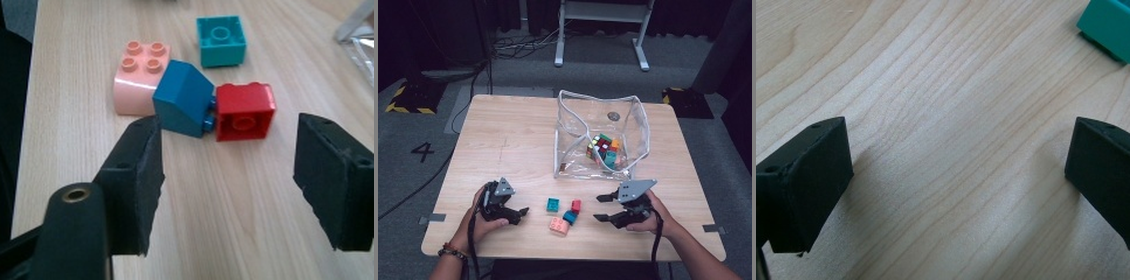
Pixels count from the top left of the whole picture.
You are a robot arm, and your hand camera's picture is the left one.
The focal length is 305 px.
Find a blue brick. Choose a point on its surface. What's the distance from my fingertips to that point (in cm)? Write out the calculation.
Where the fingertips would meet: pixel (229, 133), depth: about 11.2 cm
Blue brick: pixel (184, 97), depth: about 17.4 cm
Forward = object depth - fingertip depth = 17.4 - 11.2 = 6.2 cm
Right of the fingertips: about -2.0 cm
Down from the fingertips: about -1.7 cm
Straight-line distance = sqrt(forward^2 + right^2 + down^2) = sqrt(6.2^2 + (-2.0)^2 + (-1.7)^2) = 6.7 cm
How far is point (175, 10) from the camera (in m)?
0.261
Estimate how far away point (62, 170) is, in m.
0.177
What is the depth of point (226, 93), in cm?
17.1
